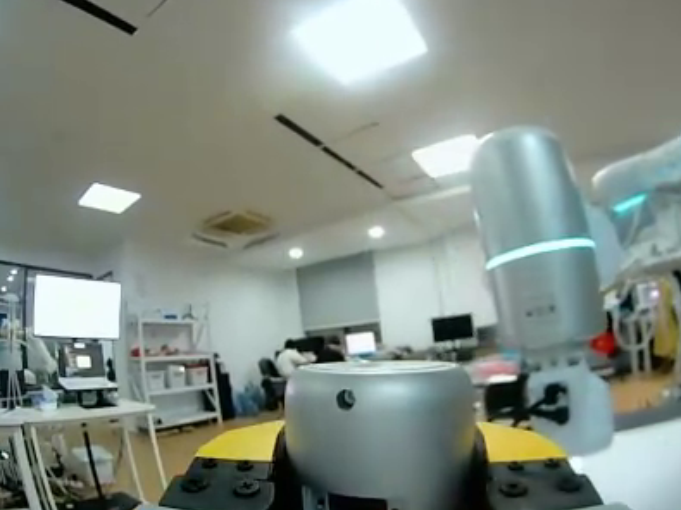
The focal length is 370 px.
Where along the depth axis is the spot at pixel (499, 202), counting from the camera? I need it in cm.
27.5 cm
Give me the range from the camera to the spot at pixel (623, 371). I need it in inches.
135.3 in
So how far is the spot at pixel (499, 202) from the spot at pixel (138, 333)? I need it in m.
4.667 m
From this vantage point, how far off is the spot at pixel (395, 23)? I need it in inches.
65.9 in
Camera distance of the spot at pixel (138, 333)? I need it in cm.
398.1 cm
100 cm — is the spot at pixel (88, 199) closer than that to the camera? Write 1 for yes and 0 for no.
0
